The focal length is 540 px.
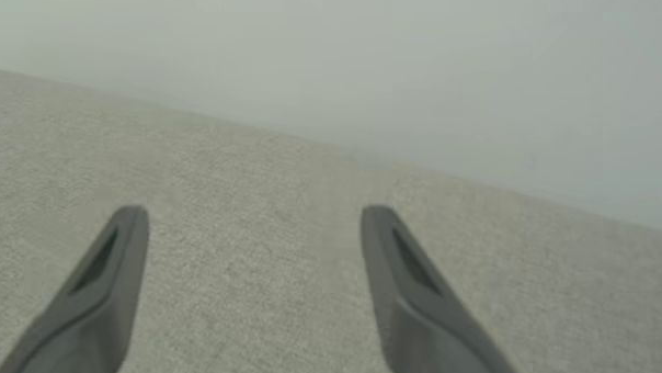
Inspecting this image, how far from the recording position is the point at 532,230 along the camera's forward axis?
0.322 meters

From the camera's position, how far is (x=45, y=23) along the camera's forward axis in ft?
2.129

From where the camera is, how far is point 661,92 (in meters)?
0.443

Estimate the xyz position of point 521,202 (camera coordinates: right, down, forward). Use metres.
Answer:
(0.116, 0.010, 0.353)

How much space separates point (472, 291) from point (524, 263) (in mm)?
42

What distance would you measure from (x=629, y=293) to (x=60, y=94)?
43.9cm

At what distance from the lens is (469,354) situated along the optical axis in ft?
0.253

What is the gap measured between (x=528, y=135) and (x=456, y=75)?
0.266ft

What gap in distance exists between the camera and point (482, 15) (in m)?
0.460

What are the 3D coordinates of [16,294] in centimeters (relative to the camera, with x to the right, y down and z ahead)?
(-14.7, 5.1, 23.2)

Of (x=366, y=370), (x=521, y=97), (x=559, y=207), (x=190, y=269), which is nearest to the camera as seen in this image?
(x=366, y=370)

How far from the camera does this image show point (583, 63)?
1.480 ft

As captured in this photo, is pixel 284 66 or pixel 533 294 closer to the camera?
pixel 533 294

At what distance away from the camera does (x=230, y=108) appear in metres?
0.597

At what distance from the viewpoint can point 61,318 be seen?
74 millimetres

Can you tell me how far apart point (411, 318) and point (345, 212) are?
23.0 cm

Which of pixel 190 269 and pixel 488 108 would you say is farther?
pixel 488 108

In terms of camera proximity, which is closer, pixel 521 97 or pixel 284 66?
pixel 521 97

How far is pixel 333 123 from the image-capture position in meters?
0.558

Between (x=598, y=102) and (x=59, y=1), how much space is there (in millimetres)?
592

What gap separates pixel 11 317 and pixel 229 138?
0.687 feet

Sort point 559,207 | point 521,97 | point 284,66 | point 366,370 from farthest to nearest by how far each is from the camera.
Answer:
point 284,66 → point 521,97 → point 559,207 → point 366,370

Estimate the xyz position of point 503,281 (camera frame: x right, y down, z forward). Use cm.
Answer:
(8.2, 4.6, 27.5)
